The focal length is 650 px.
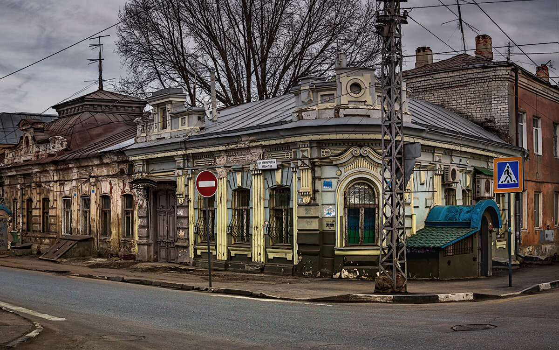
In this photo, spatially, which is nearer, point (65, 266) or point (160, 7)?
point (65, 266)

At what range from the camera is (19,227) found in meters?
31.6

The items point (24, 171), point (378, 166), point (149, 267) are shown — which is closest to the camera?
point (378, 166)

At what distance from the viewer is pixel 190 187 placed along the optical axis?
2027 cm

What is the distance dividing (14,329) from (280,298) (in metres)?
5.61

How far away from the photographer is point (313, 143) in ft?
54.5

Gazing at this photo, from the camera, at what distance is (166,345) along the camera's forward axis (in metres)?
8.15

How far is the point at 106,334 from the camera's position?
29.2ft

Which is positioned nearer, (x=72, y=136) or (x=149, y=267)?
(x=149, y=267)

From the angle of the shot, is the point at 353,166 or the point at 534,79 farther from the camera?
the point at 534,79

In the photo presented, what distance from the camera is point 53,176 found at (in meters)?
28.5

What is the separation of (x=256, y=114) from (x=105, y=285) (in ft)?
25.2

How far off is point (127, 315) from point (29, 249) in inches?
843

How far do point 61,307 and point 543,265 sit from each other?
15.9 m

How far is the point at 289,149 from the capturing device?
56.5 feet

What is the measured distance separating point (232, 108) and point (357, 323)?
1592 cm

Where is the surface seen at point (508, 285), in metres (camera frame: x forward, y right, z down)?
(14.34, 5.03, 2.43)

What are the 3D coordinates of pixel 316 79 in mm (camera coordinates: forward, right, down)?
(17172, 962, -2519)

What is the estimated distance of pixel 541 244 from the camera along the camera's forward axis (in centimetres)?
2589

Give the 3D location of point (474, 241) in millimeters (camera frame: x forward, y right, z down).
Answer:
(16328, 4890, 1649)

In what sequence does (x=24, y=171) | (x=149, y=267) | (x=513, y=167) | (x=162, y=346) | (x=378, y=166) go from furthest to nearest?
(x=24, y=171) > (x=149, y=267) > (x=378, y=166) > (x=513, y=167) > (x=162, y=346)

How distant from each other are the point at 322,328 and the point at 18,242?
26.3 metres

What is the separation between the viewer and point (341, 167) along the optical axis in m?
16.5
